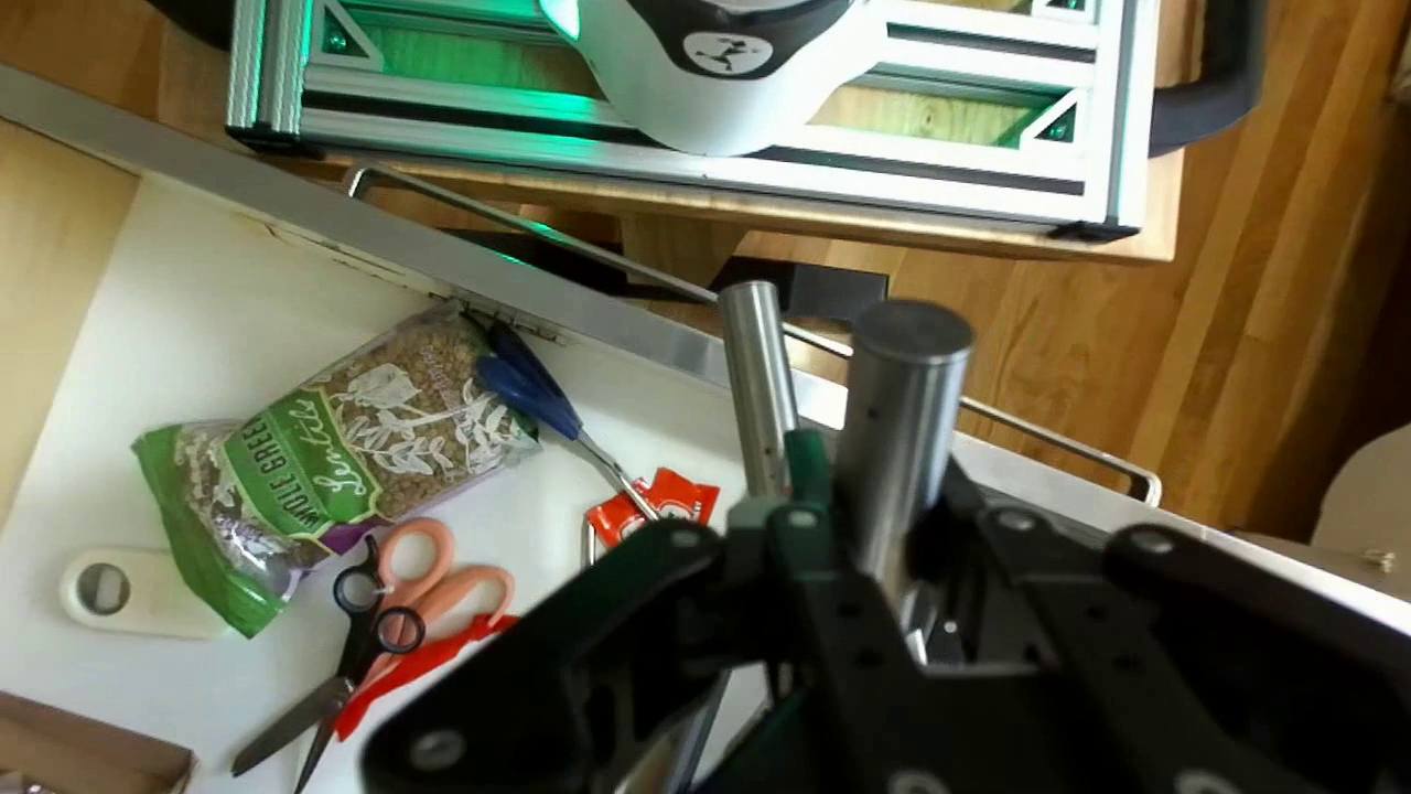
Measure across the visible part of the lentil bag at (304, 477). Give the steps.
Real span ≈ 19.6 cm
Edge pixels: (172, 549), (478, 384)
Span in the image = √((478 - 172)² + (549 - 384)²) = 348 px
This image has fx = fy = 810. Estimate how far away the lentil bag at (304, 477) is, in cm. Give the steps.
Distance = focal length × real span / span in the image = 810 × 19.6 / 348 = 45.6 cm
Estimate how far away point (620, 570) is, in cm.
11.2
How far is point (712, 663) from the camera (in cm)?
12.2
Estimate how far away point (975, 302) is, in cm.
142.4
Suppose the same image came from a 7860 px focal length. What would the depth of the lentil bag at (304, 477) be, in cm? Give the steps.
Distance = focal length × real span / span in the image = 7860 × 19.6 / 348 = 442.7 cm
